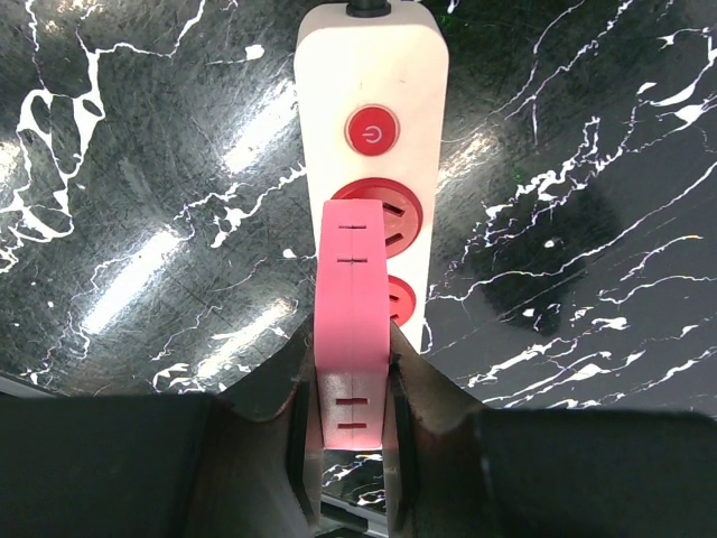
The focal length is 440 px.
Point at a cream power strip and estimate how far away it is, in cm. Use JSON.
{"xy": [370, 67], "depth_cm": 12.7}
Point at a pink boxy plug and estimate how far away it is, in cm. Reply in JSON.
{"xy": [353, 293], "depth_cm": 9.9}
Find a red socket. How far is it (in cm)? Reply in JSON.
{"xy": [393, 209], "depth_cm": 15.8}
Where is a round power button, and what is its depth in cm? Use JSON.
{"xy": [374, 132], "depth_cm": 13.9}
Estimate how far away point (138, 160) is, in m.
0.176
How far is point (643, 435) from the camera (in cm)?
3.3
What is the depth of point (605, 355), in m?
0.273
